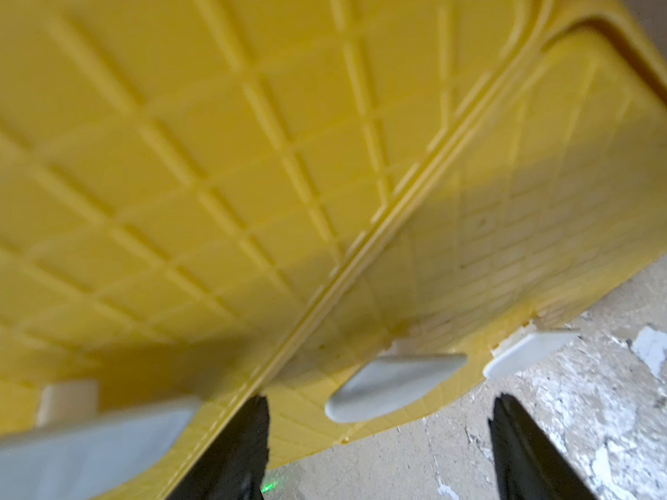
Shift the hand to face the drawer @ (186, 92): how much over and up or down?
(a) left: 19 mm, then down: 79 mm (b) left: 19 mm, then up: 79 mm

b

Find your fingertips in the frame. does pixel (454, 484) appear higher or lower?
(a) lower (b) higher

a

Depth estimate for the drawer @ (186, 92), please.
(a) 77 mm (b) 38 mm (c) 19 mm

b

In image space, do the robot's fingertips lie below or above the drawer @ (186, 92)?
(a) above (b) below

b

